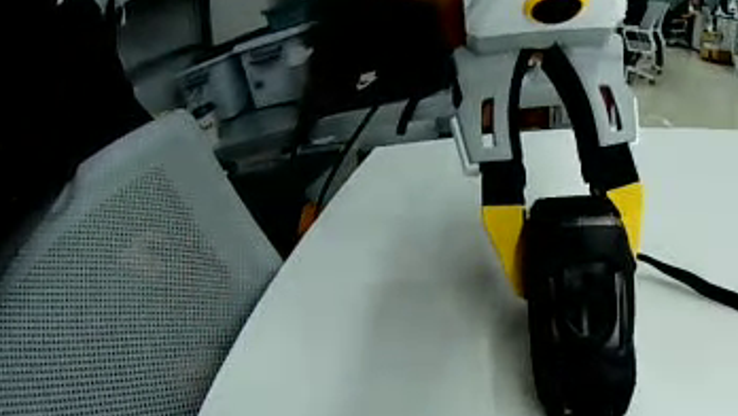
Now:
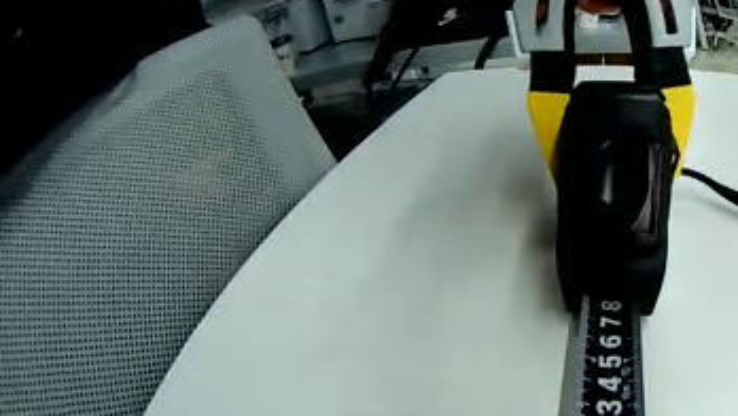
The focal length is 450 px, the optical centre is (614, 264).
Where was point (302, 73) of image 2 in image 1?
[226, 143]
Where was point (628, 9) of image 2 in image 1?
[571, 105]
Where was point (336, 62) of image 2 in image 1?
[258, 130]
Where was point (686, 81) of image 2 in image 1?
[633, 178]
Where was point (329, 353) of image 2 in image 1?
out of view
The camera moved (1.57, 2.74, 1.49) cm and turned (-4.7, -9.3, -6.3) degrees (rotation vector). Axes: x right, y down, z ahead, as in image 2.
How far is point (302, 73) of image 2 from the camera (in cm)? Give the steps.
Match in image 1: (226, 143)
Lens distortion: too large to triangulate
Depth ~ 97.5 cm
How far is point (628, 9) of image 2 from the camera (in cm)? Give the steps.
Match in image 1: (571, 105)
Lens distortion: too large to triangulate
Depth ~ 19.6 cm
